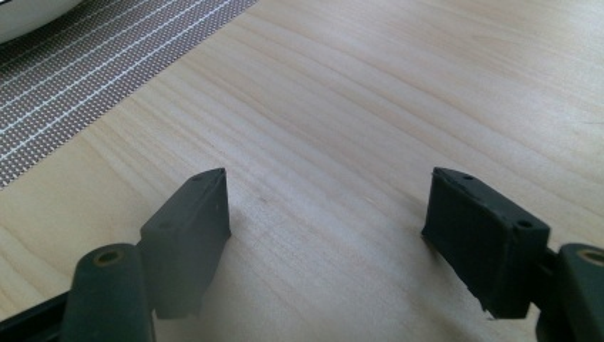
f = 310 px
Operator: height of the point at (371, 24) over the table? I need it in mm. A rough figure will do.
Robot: It's 0 millimeters up.
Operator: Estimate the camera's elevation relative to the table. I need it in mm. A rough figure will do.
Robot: It's 102 millimeters up.
